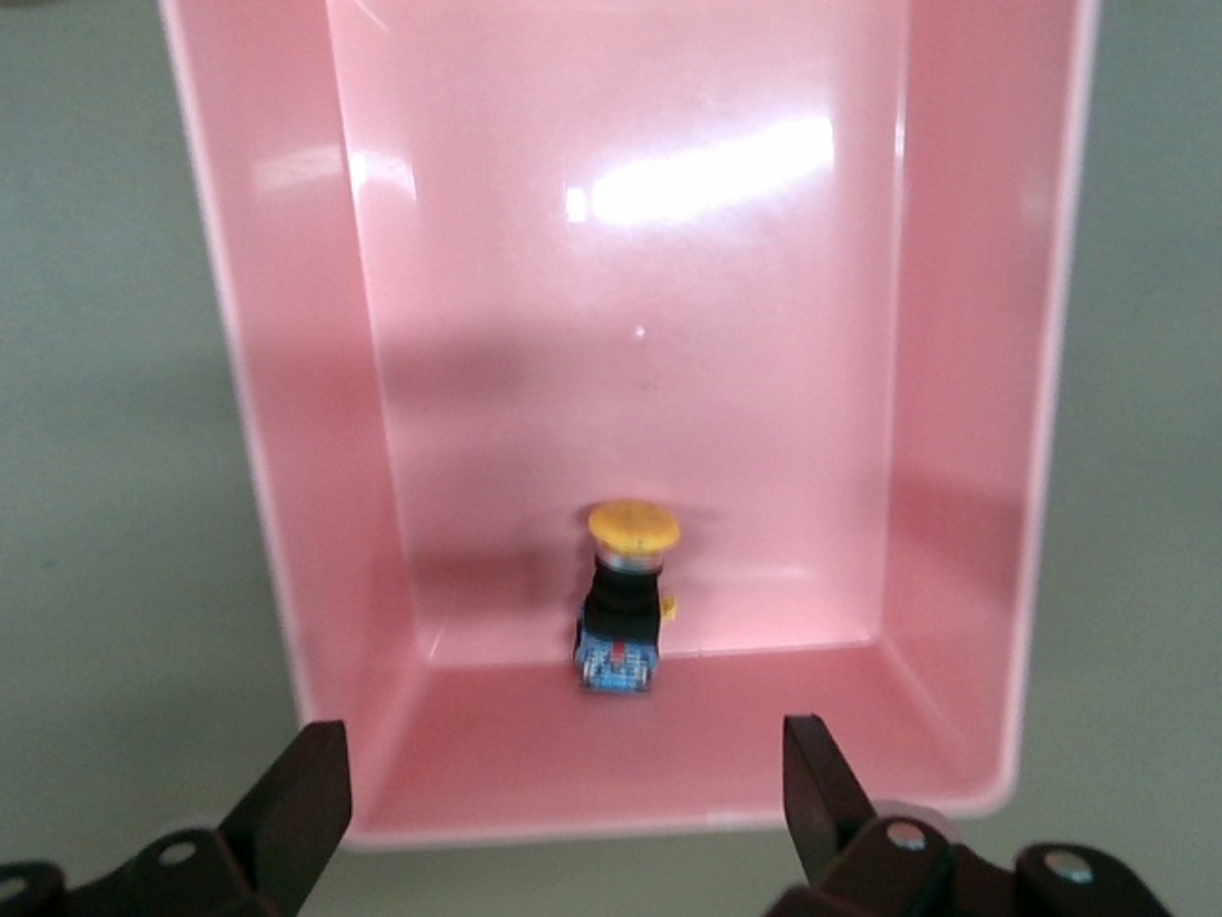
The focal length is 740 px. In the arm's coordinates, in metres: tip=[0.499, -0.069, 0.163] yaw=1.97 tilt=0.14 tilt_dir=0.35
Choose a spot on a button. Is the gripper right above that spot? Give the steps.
Button: pixel (627, 598)
Spot straight below the gripper: (589, 498)
Error right in the picture ≈ 0.017 m
Error up in the picture ≈ -0.035 m
Picture right, in the arm's axes = (cos(yaw), sin(yaw)) = (cos(1.97), sin(1.97)) = (-0.389, 0.921)
Picture up, in the arm's axes = (-sin(yaw), cos(yaw)) = (-0.921, -0.389)
Move = error right · picture right + error up · picture up = 0.017 · (-0.389, 0.921) + (-0.035) · (-0.921, -0.389) = (0.026, 0.029) m
New position = tip + move = (0.499, -0.069) + (0.026, 0.029) = (0.525, -0.040) m
Length of the move = √(0.026² + 0.029²) = 0.039 m
Lined up (within 0.02 m)? 0.039 ≥ 0.02, so no
